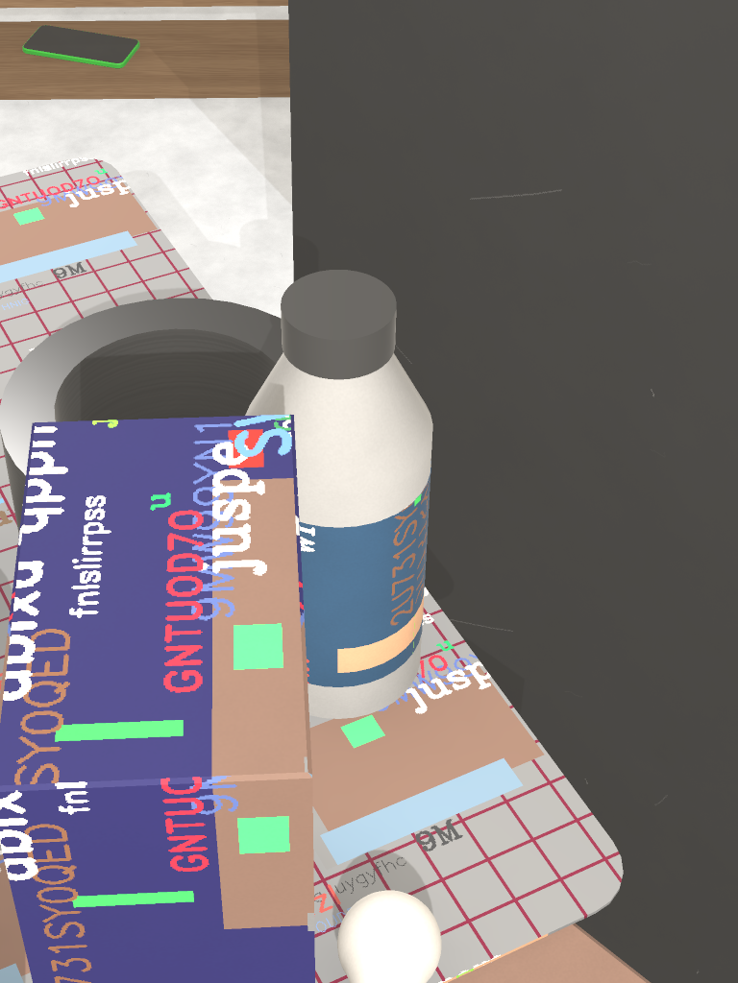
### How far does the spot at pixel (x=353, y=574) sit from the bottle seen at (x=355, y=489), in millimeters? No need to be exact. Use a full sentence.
The Euclidean distance from the bottle seen at (x=355, y=489) to the spot at pixel (x=353, y=574) measures 33 millimeters.

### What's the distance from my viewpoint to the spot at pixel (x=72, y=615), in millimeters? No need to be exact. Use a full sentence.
Along the camera's viewing axis, the spot at pixel (x=72, y=615) is 330 millimeters out.

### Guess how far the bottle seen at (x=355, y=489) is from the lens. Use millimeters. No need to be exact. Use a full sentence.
The depth at the bottle seen at (x=355, y=489) is 448 millimeters.

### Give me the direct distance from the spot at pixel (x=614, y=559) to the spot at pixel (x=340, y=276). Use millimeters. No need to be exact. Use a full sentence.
The 3D distance between the spot at pixel (x=614, y=559) and the spot at pixel (x=340, y=276) comes to 518 millimeters.

